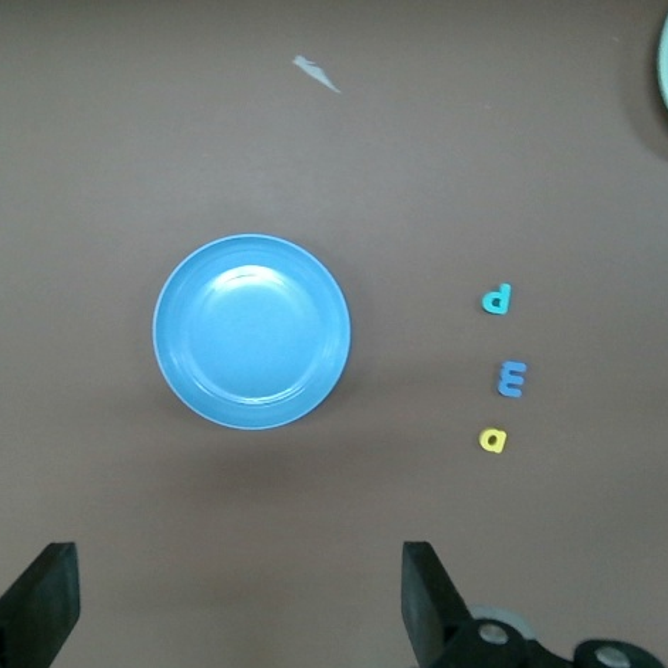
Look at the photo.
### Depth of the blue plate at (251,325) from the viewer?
About 22.5 inches.

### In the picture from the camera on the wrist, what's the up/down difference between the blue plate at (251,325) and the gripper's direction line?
Around 1.9 inches up, I think.

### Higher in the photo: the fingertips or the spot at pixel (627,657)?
In the photo, the fingertips appear higher than the spot at pixel (627,657).

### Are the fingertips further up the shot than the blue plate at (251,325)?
No.

